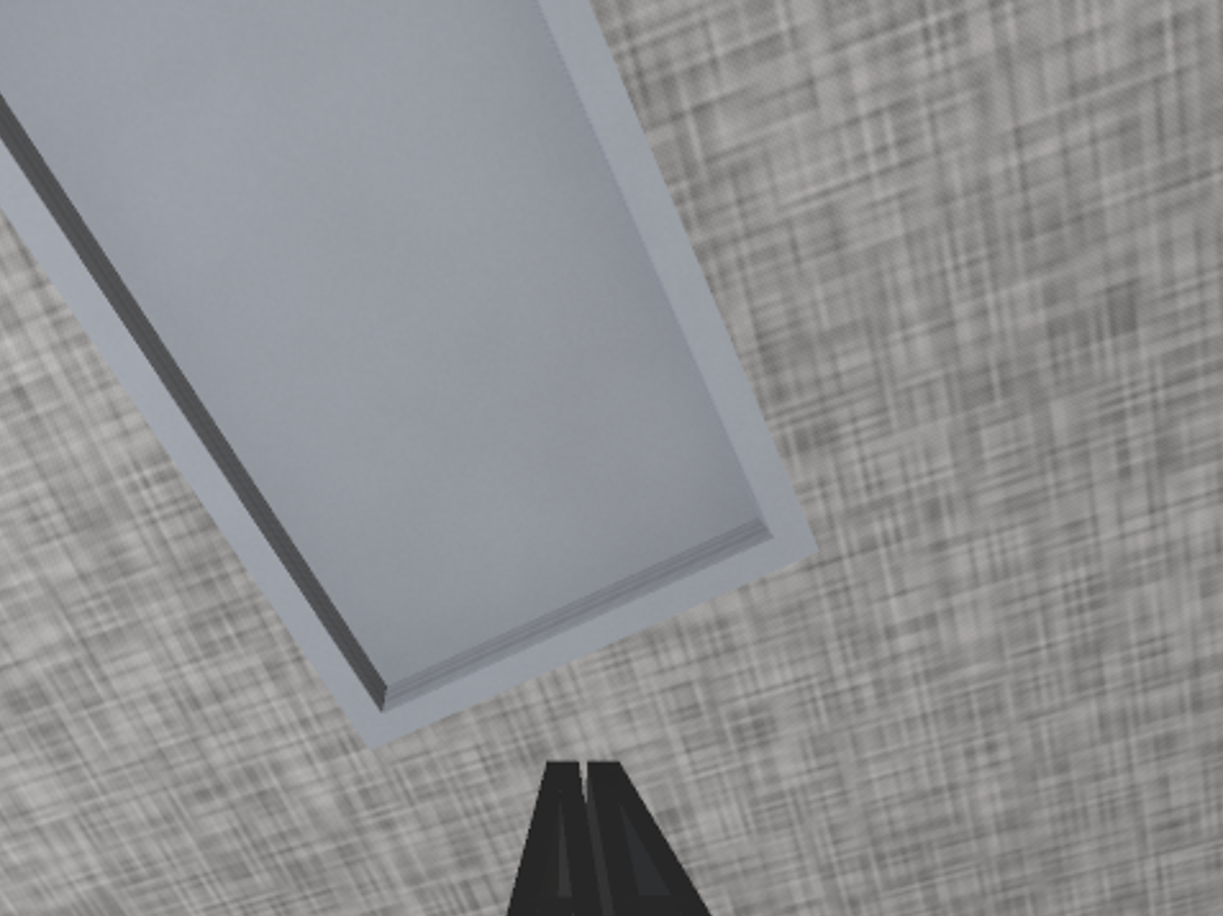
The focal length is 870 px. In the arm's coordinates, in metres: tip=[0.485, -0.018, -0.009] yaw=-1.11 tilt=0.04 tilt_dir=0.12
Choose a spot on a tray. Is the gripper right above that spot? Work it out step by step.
Tray: pixel (357, 252)
Where the gripper would land: (558, 653)
Offset right in the image ≈ -0.027 m
Offset up in the image ≈ 0.063 m
Image right, in the arm's axes = (cos(yaw), sin(yaw)) = (cos(-1.11), sin(-1.11)) = (0.445, -0.896)
Image up, in the arm's axes = (-sin(yaw), cos(yaw)) = (0.896, 0.445)
Move = offset right × image right + offset up × image up = -0.027 × (0.445, -0.896) + 0.063 × (0.896, 0.445) = (0.044, 0.052) m
Goal = tip + move = (0.485, -0.018) + (0.044, 0.052) = (0.529, 0.034) m
Distance to move = √(0.044² + 0.052²) = 0.068 m
Lined up (within 0.02 m)? 0.068 ≥ 0.02, so no
